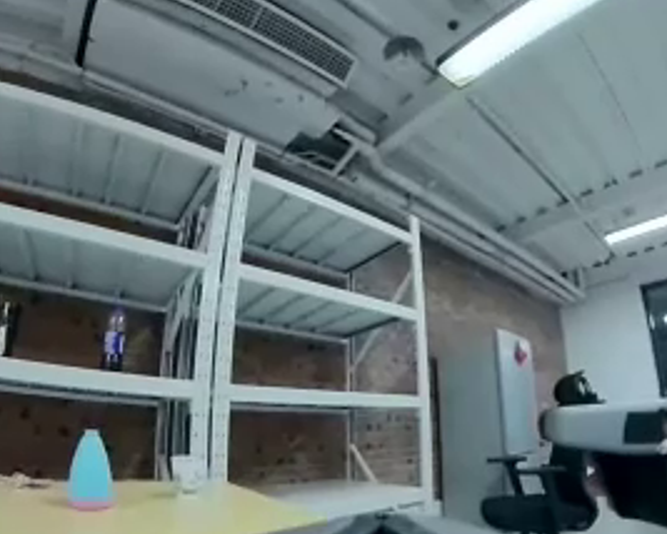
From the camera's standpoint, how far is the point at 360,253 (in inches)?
83.18

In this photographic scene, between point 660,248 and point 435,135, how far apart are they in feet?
11.851

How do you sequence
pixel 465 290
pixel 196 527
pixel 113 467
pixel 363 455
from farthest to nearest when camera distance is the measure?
pixel 465 290 → pixel 363 455 → pixel 113 467 → pixel 196 527

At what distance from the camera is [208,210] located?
1.756 meters

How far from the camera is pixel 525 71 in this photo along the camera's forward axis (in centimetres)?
203.7

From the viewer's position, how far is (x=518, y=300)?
388.9 centimetres

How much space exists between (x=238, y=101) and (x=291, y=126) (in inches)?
12.82

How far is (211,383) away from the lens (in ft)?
3.703

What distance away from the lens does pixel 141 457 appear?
1.421m

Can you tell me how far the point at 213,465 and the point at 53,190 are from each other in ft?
4.584

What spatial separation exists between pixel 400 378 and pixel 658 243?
387.1 centimetres

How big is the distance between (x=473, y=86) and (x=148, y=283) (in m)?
1.873

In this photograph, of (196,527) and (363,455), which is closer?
(196,527)

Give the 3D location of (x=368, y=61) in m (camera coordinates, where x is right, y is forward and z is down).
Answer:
(0.179, 2.130, -1.215)

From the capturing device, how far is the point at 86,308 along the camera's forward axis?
1.527 meters

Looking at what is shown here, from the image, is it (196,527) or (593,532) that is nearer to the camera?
(196,527)

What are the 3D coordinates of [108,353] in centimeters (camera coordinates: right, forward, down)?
(-69.5, 107.3, 24.2)

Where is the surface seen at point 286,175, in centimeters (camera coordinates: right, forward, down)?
(-31.1, 248.5, -59.5)

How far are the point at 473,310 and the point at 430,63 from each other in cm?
212.3

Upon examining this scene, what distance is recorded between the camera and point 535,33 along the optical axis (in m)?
1.453

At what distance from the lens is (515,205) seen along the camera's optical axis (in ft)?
10.922

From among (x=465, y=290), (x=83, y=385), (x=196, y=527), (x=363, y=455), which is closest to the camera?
(x=196, y=527)
